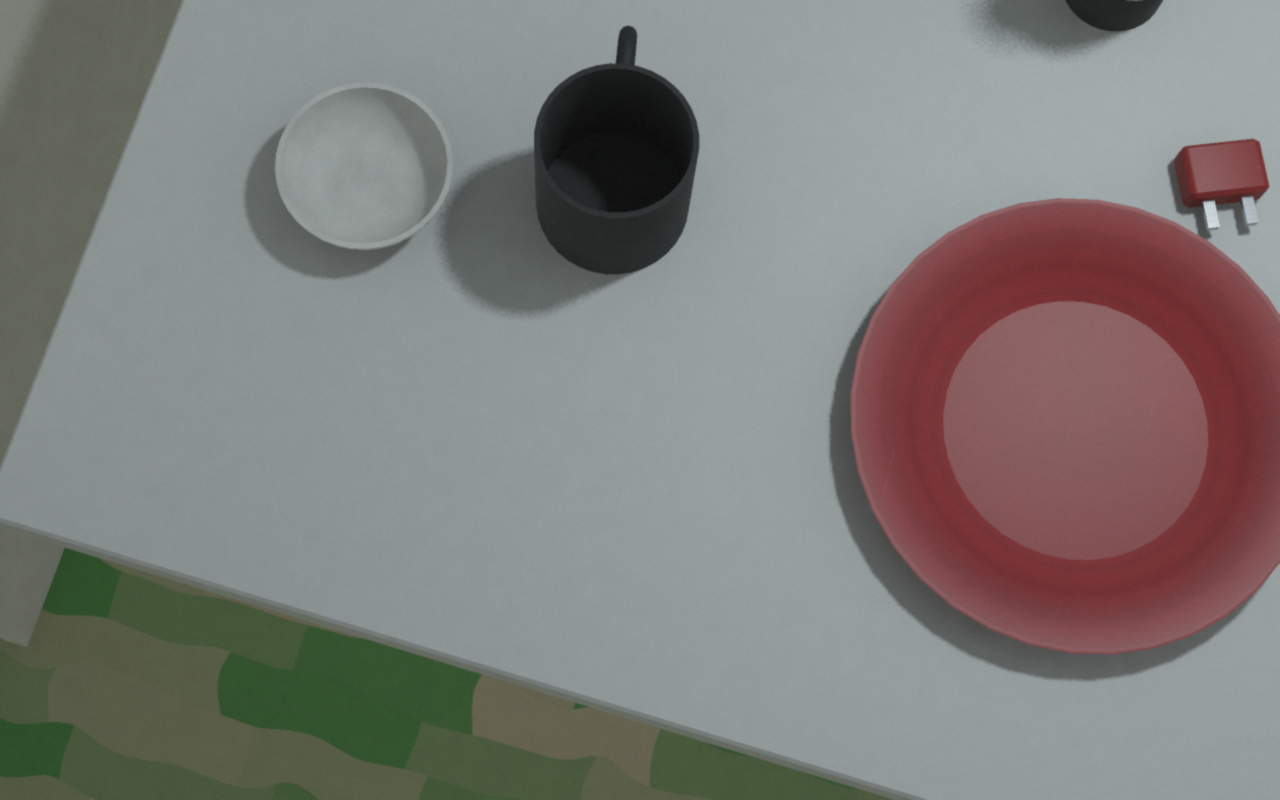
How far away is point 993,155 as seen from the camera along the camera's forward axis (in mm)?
1162

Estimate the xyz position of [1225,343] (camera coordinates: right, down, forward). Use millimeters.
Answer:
(318, -31, 1126)

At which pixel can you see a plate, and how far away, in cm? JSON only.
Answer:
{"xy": [1075, 425], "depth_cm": 111.9}

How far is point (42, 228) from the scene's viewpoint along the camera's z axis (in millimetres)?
1587

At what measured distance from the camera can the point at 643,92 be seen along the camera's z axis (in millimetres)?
1092

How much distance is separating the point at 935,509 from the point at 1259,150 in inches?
10.84

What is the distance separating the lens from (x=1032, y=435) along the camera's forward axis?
43.97 inches

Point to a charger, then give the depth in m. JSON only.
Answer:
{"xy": [1222, 177], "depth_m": 1.142}

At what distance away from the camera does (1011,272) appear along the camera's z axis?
113.3 centimetres

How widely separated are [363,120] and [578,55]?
0.417ft

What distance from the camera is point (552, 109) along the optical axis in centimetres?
107.5

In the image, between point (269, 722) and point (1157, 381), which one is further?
point (269, 722)

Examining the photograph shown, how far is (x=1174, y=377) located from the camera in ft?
3.70

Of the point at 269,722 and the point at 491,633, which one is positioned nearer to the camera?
the point at 491,633

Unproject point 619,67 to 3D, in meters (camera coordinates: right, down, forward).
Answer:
(-0.011, -0.172, 1.069)

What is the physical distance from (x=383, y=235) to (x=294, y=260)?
0.05 m

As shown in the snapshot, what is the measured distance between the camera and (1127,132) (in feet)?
3.83

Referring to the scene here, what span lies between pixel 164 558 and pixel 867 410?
0.38m
